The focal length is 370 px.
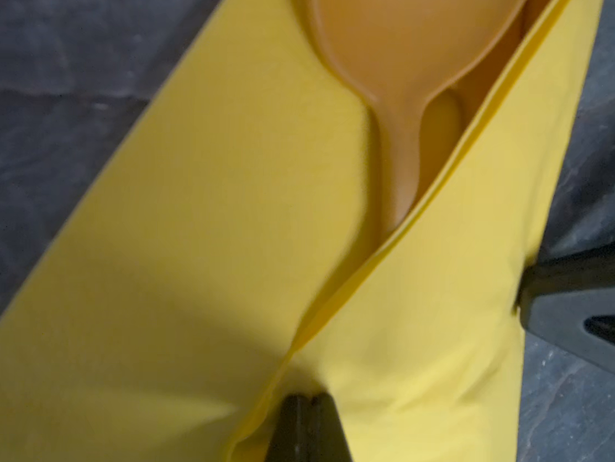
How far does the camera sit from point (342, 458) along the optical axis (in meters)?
0.074

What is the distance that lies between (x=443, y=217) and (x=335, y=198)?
29 mm

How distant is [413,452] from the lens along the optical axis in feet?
0.378

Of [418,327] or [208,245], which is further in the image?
[418,327]

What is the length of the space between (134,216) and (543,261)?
0.115 m

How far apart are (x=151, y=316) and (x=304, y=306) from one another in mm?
31

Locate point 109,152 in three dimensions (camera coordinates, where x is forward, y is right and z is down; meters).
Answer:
(0.059, -0.032, -0.012)

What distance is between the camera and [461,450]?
12.7 centimetres

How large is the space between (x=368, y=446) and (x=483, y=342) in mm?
43

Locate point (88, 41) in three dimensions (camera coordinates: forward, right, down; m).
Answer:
(0.052, -0.032, -0.026)

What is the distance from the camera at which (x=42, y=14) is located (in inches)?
1.94

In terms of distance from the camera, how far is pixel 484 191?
89 mm

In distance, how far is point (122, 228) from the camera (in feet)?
0.210

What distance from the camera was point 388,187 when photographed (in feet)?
0.247

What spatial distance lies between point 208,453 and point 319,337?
3.7 centimetres

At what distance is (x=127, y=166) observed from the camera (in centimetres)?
6.1

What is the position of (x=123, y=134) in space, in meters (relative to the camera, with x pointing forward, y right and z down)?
(0.059, -0.030, -0.015)

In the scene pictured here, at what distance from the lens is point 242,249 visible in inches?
2.88

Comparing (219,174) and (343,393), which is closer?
(219,174)

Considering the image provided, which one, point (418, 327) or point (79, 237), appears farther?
point (418, 327)

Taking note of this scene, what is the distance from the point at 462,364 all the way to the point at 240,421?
0.063 metres
